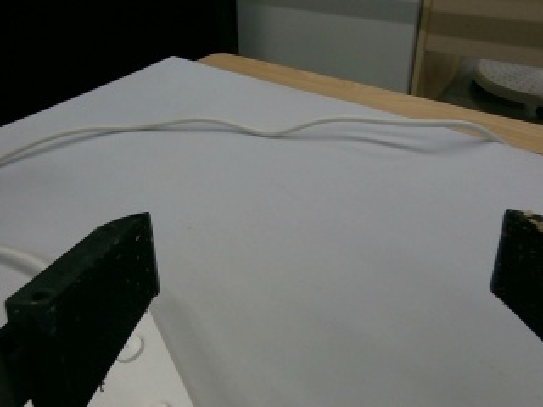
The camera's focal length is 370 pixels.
<question>From this vantage point, how far off is the spot at pixel (523, 385) in millimeters? A rough figure will do.</question>
<answer>186</answer>
<question>Note to self: check how much farther the spot at pixel (396, 260) is from the camera than the spot at pixel (121, 319). [millimeters] A rough figure will do.</question>
<answer>179</answer>
<question>Compute the depth of the spot at pixel (124, 290) in camera coordinates. [millimeters] A rough figure will do.</question>
<answer>81</answer>
<question>what depth is the spot at pixel (51, 295) at
[millimeters] A rough figure will do.</question>
<answer>62</answer>
<question>camera distance: the spot at pixel (528, 260) less than the spot at pixel (124, 387)? (yes/no)</question>
<answer>Yes.</answer>
<question>Estimate the real-world distance between the spot at pixel (523, 385) and the spot at pixel (121, 319). [millimeters] A rough figure will do.</question>
<answer>208</answer>
